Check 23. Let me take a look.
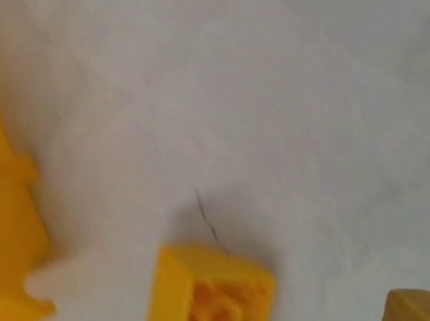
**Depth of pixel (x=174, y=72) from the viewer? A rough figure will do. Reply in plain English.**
Measured from the camera, pixel (x=174, y=72) is 20 centimetres away.

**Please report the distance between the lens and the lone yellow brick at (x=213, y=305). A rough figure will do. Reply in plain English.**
The depth of the lone yellow brick at (x=213, y=305) is 18 centimetres.

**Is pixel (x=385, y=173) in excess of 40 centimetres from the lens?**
No

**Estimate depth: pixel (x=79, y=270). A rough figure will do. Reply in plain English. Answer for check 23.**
The camera sees pixel (x=79, y=270) at a depth of 23 centimetres.

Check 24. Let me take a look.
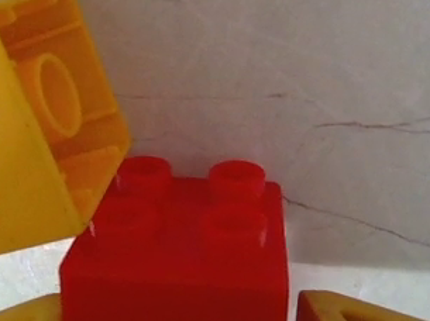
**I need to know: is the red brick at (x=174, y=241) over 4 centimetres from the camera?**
Yes

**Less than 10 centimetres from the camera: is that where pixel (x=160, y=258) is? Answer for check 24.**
Yes

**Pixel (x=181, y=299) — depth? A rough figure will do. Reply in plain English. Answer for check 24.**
The distance between the camera and pixel (x=181, y=299) comes out to 8 centimetres.

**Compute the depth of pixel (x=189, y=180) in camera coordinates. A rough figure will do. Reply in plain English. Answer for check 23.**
Pixel (x=189, y=180) lies at roughly 21 centimetres from the camera.

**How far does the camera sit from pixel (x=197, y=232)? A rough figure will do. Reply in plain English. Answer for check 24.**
The estimated depth of pixel (x=197, y=232) from the camera is 9 centimetres.

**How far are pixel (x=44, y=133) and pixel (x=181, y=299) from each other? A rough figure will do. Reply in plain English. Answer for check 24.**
Measured point to point, pixel (x=44, y=133) and pixel (x=181, y=299) are 3 centimetres apart.

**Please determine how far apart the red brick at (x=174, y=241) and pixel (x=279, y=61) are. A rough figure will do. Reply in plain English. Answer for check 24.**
Pixel (x=279, y=61) lies at a distance from the red brick at (x=174, y=241) of about 3 centimetres.

